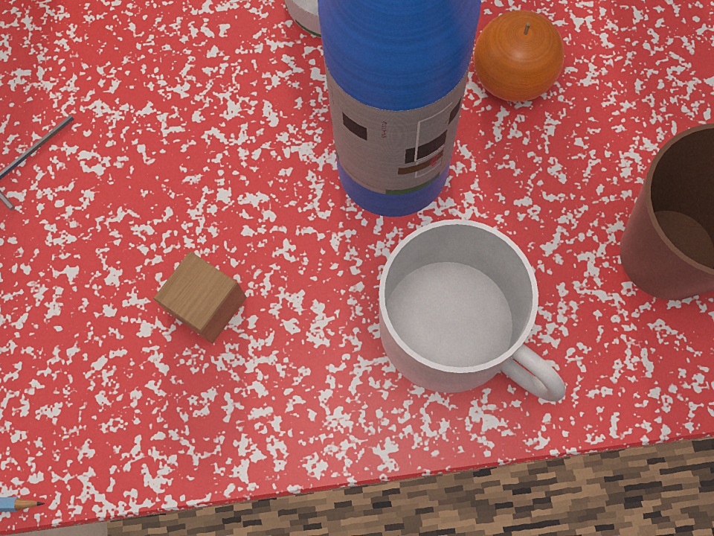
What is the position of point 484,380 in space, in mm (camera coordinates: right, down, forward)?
(78, 69, 491)

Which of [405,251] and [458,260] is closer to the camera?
[405,251]

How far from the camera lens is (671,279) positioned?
0.466 metres

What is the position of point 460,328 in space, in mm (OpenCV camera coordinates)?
(66, 39, 515)

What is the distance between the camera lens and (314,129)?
56.3 cm

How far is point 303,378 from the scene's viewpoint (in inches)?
20.18

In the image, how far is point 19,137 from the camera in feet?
1.862

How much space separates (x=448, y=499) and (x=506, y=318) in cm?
74.3

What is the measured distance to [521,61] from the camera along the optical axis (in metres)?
0.516

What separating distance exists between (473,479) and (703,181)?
31.18 inches

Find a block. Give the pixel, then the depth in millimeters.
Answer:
(201, 296), 491 millimeters

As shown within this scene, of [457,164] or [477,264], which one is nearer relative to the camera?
[477,264]

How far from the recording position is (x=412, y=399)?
1.663ft

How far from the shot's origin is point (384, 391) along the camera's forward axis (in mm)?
509

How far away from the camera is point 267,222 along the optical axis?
21.41 inches

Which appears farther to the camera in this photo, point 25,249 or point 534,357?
point 25,249

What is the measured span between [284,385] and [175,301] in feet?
0.285

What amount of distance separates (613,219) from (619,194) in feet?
0.060
